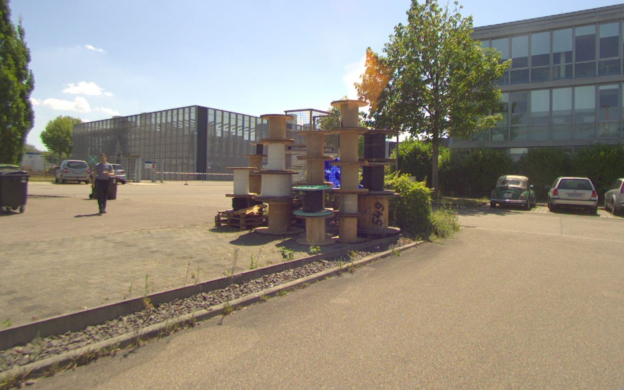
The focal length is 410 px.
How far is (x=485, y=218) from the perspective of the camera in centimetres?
1401

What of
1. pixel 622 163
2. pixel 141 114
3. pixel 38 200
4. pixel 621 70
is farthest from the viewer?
pixel 141 114

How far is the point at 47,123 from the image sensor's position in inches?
3126

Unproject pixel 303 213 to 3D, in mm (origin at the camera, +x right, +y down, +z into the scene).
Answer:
(-163, 345, 8041)

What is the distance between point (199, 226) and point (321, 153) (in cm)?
345

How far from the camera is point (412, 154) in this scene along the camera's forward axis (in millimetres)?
25880

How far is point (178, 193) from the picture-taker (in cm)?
2145

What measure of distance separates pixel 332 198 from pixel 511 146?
20912mm

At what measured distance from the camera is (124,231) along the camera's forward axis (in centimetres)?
912

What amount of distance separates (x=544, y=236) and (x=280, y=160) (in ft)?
21.5

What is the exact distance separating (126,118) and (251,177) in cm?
5550

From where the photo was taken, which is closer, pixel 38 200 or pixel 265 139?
pixel 265 139

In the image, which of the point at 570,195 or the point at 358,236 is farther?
the point at 570,195

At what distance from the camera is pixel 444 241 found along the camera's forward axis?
921cm

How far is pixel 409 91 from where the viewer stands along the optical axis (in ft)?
62.6

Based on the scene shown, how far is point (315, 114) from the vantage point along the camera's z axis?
388 inches

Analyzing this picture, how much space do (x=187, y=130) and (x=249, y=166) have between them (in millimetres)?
44072

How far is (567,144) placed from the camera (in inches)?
1006

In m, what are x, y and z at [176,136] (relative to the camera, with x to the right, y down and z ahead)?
(-17.39, -7.22, 52.79)

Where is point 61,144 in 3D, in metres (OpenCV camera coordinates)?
(-47.22, -9.25, 77.71)

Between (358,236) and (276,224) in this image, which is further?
(276,224)

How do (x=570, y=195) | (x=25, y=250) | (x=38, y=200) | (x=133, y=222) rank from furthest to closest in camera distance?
(x=570, y=195) > (x=38, y=200) > (x=133, y=222) > (x=25, y=250)

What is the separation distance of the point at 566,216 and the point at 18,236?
16540 millimetres
